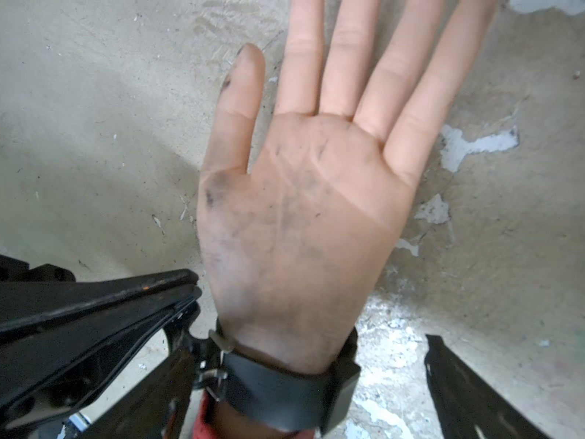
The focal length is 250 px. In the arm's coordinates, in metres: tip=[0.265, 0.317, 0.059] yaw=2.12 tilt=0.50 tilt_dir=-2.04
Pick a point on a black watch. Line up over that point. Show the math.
Black watch: pixel (292, 401)
Going straight down, the gripper lands at: (310, 359)
Error right in the picture ≈ -0.004 m
Error up in the picture ≈ -0.013 m
Picture right, in the arm's axes = (cos(yaw), sin(yaw)) = (cos(2.12), sin(2.12)) = (-0.522, 0.853)
Picture up, in the arm's axes = (-sin(yaw), cos(yaw)) = (-0.853, -0.522)
Move = error right × picture right + error up × picture up = -0.004 × (-0.522, 0.853) + (-0.013) × (-0.853, -0.522) = (0.013, 0.003) m
Target = tip + move = (0.265, 0.317) + (0.013, 0.003) = (0.278, 0.320) m
Length of the move = √(0.013² + 0.003²) = 0.013 m
Lined up already (within 0.02 m)? 0.013 < 0.02, so yes
